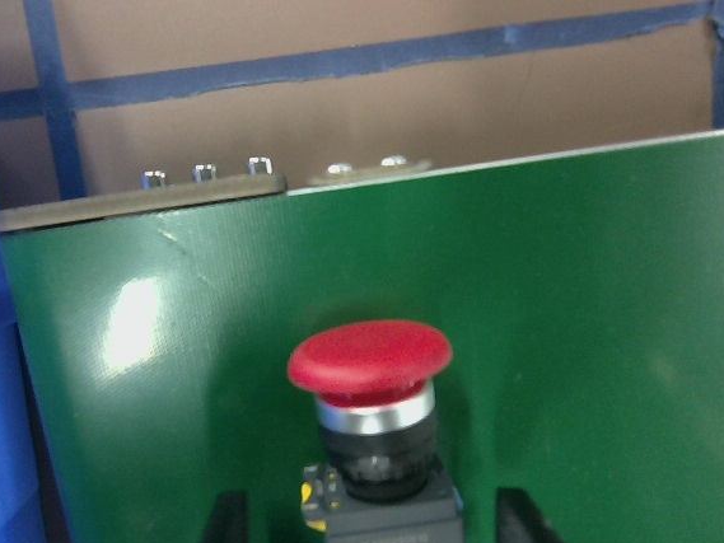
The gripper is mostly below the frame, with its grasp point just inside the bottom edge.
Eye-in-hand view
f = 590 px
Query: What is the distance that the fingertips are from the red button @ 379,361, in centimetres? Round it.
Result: 5 cm
